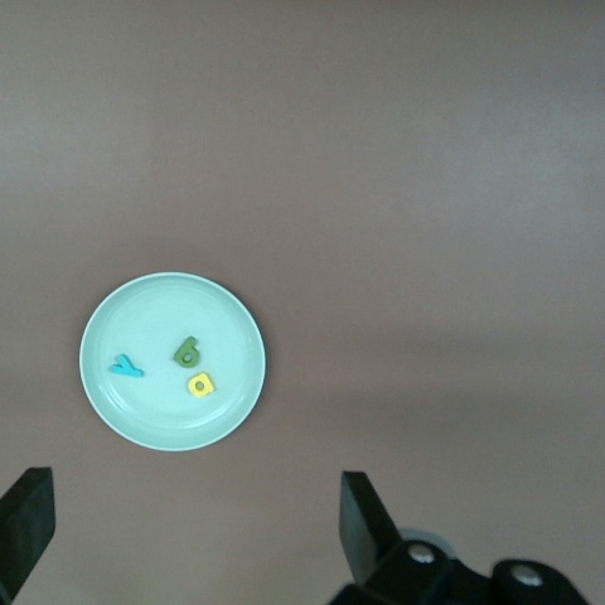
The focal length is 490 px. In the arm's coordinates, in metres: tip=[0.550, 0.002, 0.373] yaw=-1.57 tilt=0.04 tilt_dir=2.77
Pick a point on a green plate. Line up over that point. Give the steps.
Green plate: pixel (231, 316)
Where the gripper would land: (225, 308)
Gap right in the image ~ 0.006 m
Gap up in the image ~ -0.010 m
Image right, in the arm's axes = (cos(yaw), sin(yaw)) = (cos(-1.57), sin(-1.57)) = (0.001, -1.000)
Image up, in the arm's axes = (-sin(yaw), cos(yaw)) = (1.000, 0.001)
Move = gap right * image right + gap up * image up = 0.006 * (0.001, -1.000) + (-0.010) * (1.000, 0.001) = (-0.010, -0.006) m
Target = tip + move = (0.550, 0.002) + (-0.010, -0.006) = (0.540, -0.004) m
Distance to move = sqrt((-0.010)**2 + (-0.006)**2) = 0.012 m
Lined up before moving (within 0.02 m)? 0.012 < 0.02, so yes
